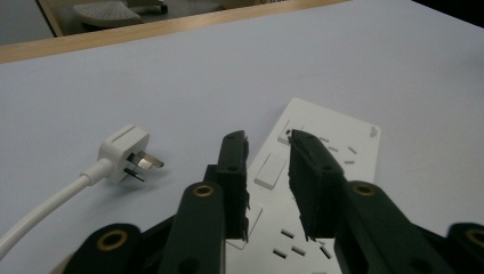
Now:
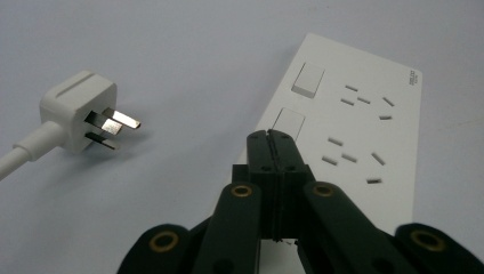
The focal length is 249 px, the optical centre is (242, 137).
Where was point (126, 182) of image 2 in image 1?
[149, 207]
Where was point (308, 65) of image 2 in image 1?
[291, 122]
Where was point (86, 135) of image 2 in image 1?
[124, 170]
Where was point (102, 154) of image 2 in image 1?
[133, 185]
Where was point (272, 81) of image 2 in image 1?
[265, 133]
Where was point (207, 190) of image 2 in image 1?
hidden
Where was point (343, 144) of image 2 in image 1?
hidden
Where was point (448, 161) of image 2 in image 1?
[406, 199]
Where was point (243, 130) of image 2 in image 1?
hidden
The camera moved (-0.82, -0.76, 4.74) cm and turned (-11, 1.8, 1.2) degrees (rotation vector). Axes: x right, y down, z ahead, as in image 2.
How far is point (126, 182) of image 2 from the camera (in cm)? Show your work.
Same point in image 1: (149, 207)
Lens distortion: small
Without the rotation = (149, 207) rotated by (11, -1.8, -1.2) degrees = (144, 160)
Parallax in y = 160 - 182 = -22 px
Pixels from centre = 160 - 137 = 23 px
Depth = (focal length * move down - pixels from centre * move ahead) / parallax = (249 * (-0.76) - 23 * 4.74) / (-22) = (-189.24 - 109.02) / (-22) = -298.26 / (-22) = 13.6 cm
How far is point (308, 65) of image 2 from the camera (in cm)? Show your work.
Same point in image 1: (291, 122)
Lens distortion: small
Without the rotation = (291, 122) rotated by (11, -1.8, -1.2) degrees = (283, 72)
Parallax in x = 283 - 308 = -25 px
Pixels from centre = 283 - 242 = 41 px
Depth = (focal length * move right - pixels from centre * move ahead) / parallax = (249 * (-0.82) - 41 * 4.74) / (-25) = (-204.18 - 194.34) / (-25) = -398.52 / (-25) = 15.9 cm
